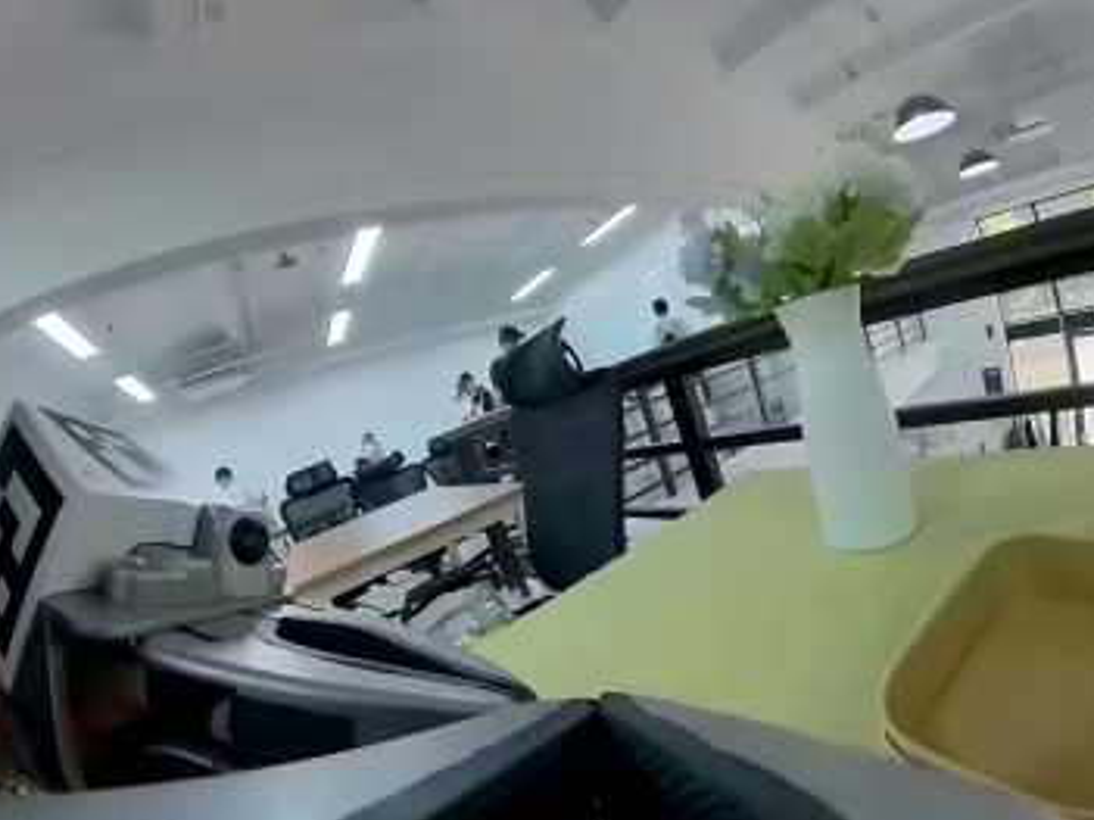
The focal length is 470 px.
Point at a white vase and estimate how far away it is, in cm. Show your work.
Position in the image: (864, 497)
Edge pixels: (805, 430), (891, 411)
Span in pixels = sqrt((891 - 805)^2 + (430 - 411)^2) = 88 px
Actual span: about 7.7 cm
Depth = focal length * actual span / span in pixels = 470 * 7.7 / 88 = 41.1 cm
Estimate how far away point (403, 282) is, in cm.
461.8
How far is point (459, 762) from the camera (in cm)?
7.3
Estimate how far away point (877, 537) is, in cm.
38.3
